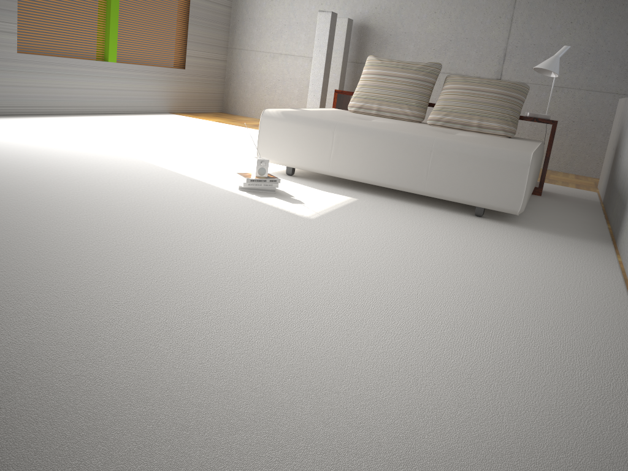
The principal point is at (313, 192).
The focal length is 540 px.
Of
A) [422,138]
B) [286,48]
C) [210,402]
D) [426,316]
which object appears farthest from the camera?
[286,48]

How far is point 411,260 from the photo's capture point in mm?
2748

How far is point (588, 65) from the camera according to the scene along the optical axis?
22.7ft

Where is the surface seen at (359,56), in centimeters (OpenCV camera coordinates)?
(68, -204, 818)

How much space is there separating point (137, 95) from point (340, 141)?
14.1ft

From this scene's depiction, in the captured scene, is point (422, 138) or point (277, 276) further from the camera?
point (422, 138)

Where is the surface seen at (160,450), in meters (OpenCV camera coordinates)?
(-0.34, 0.57, 1.21)

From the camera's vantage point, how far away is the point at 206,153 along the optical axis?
5072 millimetres

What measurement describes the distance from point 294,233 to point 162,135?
132 inches

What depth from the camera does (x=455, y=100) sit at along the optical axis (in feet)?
16.5

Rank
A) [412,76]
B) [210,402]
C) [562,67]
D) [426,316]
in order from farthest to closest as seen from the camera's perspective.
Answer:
[562,67]
[412,76]
[426,316]
[210,402]

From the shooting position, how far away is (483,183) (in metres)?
3.79

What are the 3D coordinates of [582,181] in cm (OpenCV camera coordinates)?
(324, -12, 653)

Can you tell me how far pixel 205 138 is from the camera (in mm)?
6001

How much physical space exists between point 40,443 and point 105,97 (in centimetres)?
639

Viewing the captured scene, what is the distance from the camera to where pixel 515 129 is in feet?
15.7

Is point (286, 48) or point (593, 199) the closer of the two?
point (593, 199)

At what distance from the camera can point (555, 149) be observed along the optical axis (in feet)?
23.6

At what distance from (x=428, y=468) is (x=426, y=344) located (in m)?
0.63

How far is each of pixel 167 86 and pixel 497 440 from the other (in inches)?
292

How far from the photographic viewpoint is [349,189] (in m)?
4.28

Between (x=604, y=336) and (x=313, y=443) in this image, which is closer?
(x=313, y=443)

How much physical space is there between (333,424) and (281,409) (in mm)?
139
